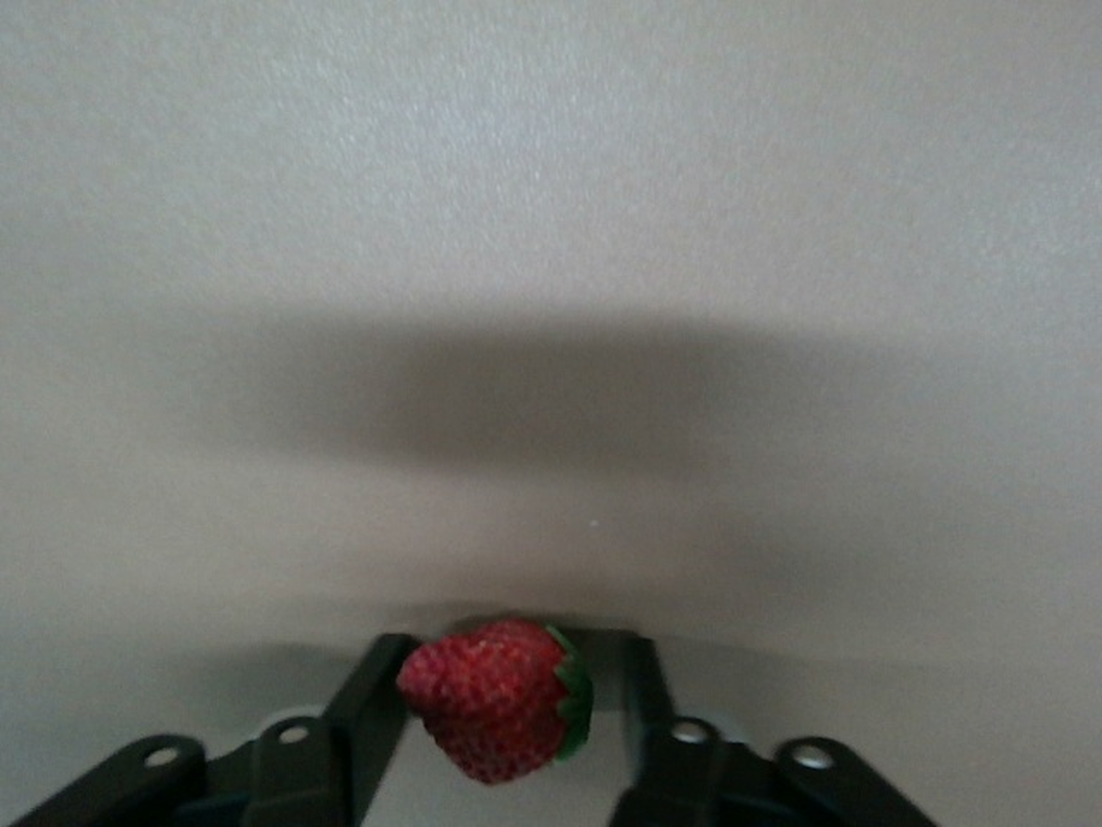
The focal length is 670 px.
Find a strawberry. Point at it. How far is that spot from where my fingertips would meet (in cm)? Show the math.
Where the fingertips would meet: pixel (514, 673), depth ≈ 16.4 cm
Strawberry: pixel (500, 693), depth ≈ 12.4 cm
Forward = object depth - fingertip depth = 12.4 - 16.4 = -4.0 cm
Right of the fingertips ≈ 0.0 cm
Down from the fingertips ≈ -1.1 cm
Straight-line distance = √(forward² + right² + down²) = √((-4.0)² + 0.0² + (-1.1)²) = 4.1 cm
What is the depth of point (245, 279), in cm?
12.8
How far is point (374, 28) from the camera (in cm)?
11.9
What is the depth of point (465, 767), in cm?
13.0
